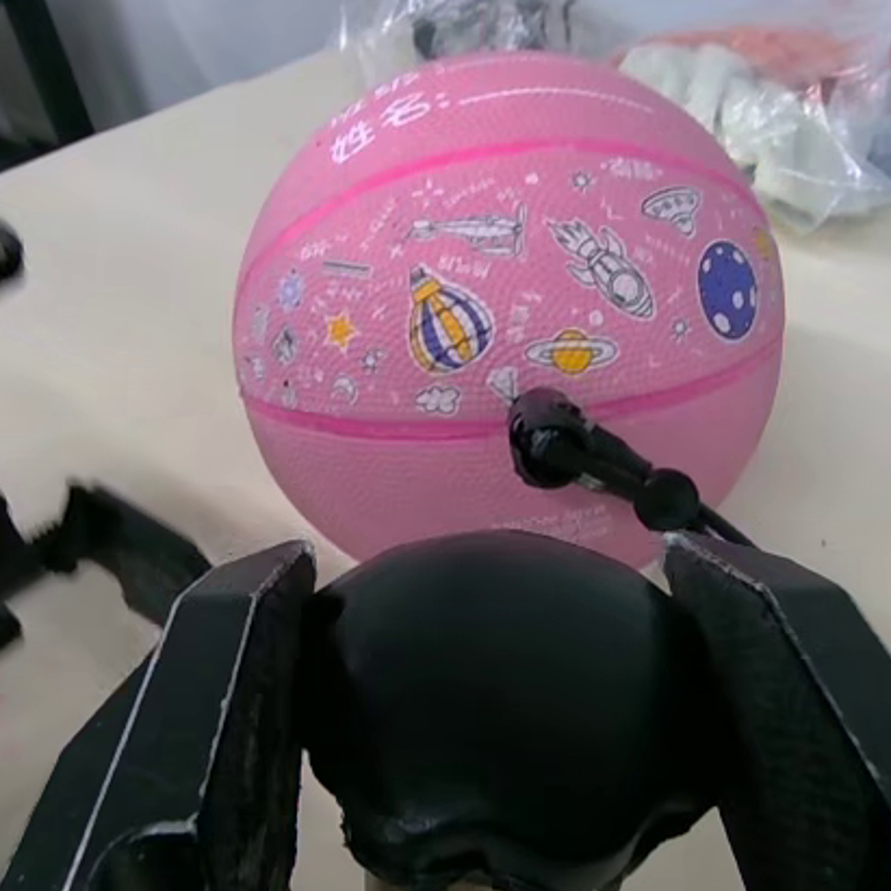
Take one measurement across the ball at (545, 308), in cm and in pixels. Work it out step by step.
Physical size ≈ 16.9 cm
Edges: (237, 301), (783, 314)
Size in the image = √((783 - 237)² + (314 - 301)²) = 546 px
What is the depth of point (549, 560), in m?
0.089
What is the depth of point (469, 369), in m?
0.222
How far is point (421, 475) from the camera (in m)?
0.237
